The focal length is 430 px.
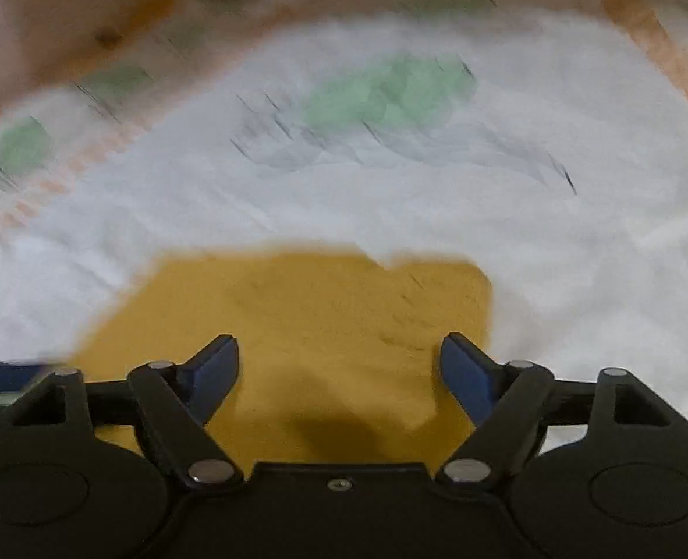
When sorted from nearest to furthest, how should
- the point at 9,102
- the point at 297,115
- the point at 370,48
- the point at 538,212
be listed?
the point at 538,212 < the point at 297,115 < the point at 370,48 < the point at 9,102

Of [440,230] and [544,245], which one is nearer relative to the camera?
[544,245]

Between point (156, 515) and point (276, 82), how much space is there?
0.69 m

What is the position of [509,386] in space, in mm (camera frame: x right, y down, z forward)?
(38, 25, 94)

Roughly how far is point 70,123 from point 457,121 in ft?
2.35

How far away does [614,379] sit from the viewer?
0.266 ft

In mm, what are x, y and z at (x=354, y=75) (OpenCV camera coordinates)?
(15, -289, 570)

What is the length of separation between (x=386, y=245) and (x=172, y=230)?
19.2 cm

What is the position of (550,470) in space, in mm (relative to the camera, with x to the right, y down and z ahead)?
(31, 29, 55)

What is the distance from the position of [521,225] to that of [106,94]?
0.85 metres

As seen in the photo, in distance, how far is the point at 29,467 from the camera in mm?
49

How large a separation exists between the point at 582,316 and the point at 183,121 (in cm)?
59.6

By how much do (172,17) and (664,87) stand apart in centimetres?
119.6

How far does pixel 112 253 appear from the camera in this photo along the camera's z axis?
334mm

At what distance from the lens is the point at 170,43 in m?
0.88

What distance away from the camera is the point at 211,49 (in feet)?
2.90

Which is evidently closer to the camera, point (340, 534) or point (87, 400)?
point (340, 534)

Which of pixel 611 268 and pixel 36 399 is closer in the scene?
pixel 36 399

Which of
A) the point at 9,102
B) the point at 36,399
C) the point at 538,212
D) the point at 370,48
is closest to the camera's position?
the point at 36,399

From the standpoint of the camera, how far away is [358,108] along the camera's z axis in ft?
1.53

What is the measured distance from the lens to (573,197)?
9.85 inches

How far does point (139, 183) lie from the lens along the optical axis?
446mm

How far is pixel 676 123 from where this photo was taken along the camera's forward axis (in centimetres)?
29.3
